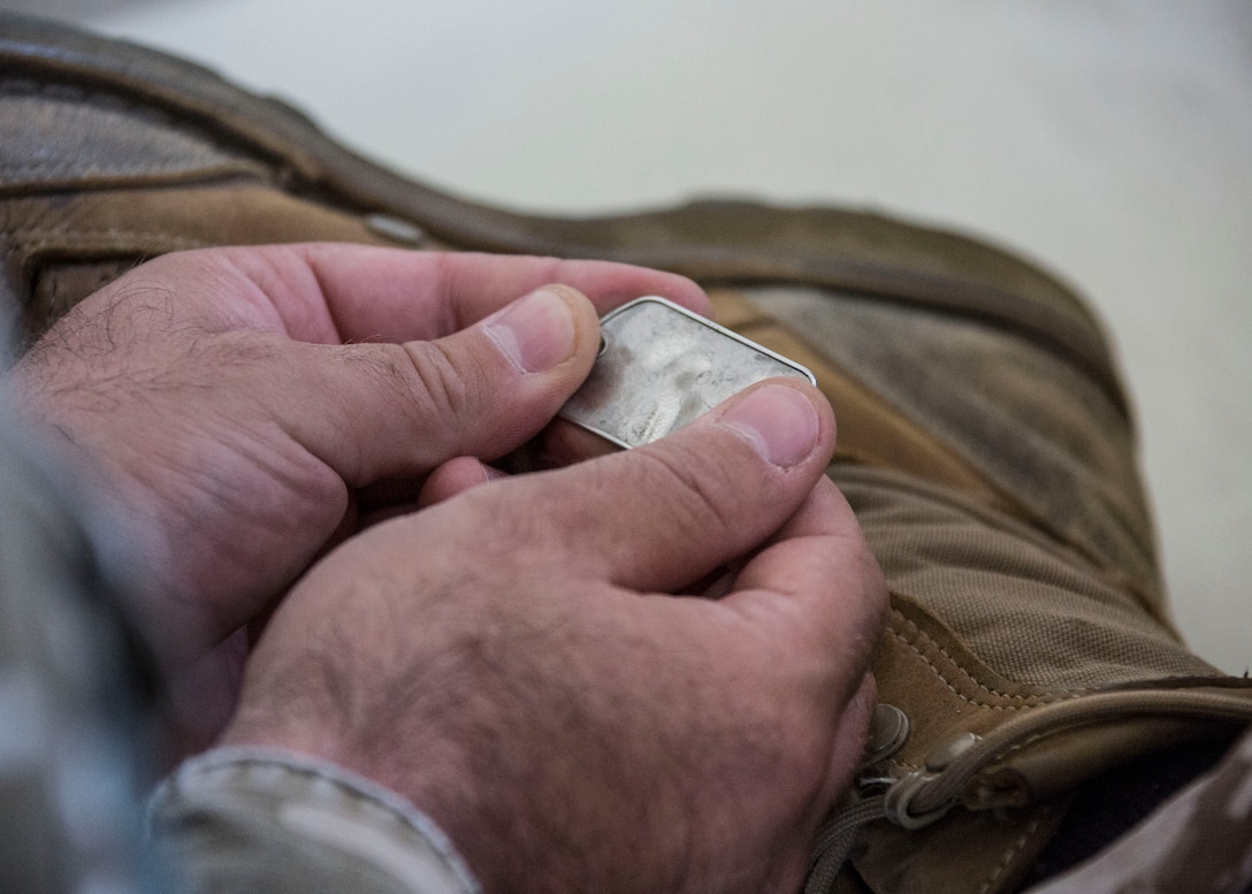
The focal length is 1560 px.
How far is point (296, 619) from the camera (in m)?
0.21
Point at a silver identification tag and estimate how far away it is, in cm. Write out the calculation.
Pixel: (665, 371)
Edge pixels: (563, 409), (798, 364)
Apparent size = √((798 - 563)² + (409 - 364)²) = 239 px
Real size ≈ 4.0 cm
Distance from the camera = focal length · real size / apparent size = 1560 · 4.0 / 239 = 26.1 cm
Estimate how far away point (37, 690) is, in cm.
18.2
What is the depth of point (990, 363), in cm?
36.2
